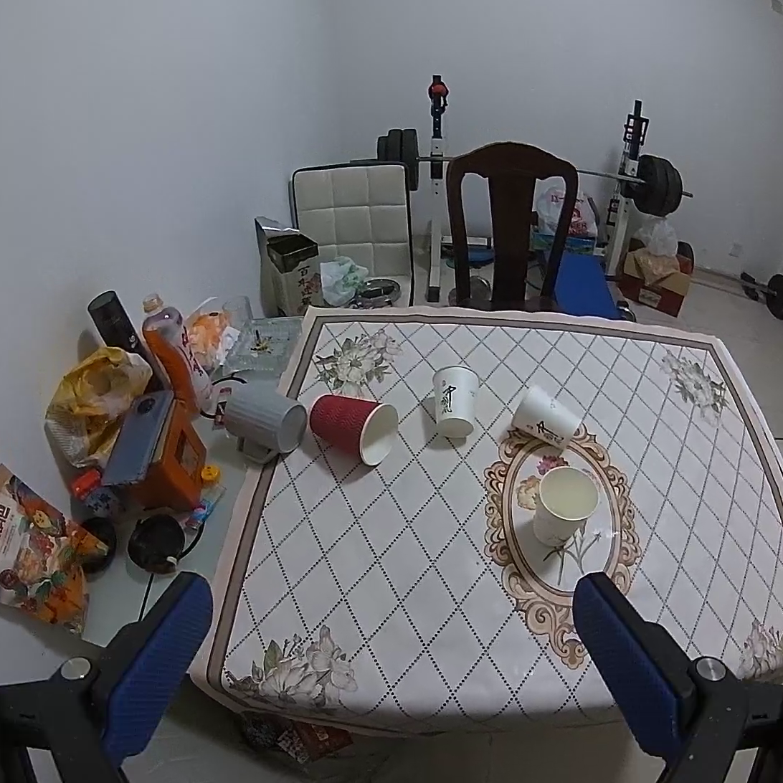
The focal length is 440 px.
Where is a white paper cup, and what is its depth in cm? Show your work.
Pixel: (543, 417)
Endpoints: (535, 437), (558, 399)
Span in the image = sqrt((558 - 535)**2 + (437 - 399)**2) = 44 px
True span ~ 6.2 cm
Depth = focal length * true span / span in the image = 440 * 6.2 / 44 = 62.0 cm
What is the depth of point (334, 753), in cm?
60.9
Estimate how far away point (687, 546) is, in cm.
49.5
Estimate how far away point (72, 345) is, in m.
0.525
